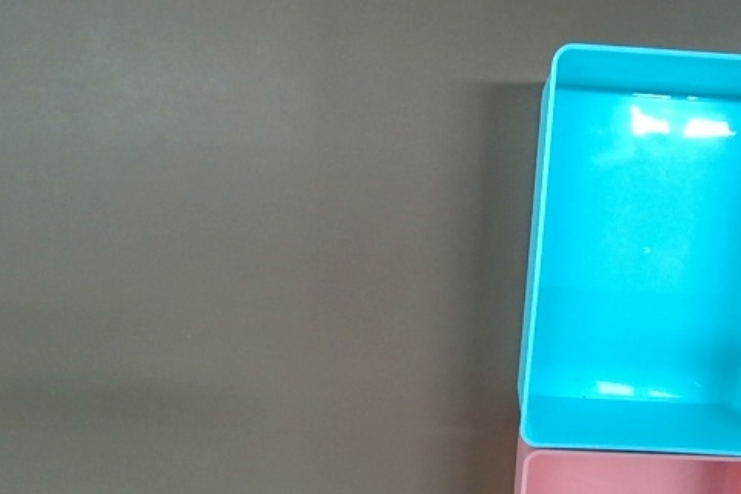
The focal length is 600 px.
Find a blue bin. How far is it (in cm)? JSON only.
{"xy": [694, 174], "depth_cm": 55.8}
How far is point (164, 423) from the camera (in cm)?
60.0
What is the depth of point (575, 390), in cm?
59.8
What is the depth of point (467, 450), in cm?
60.8
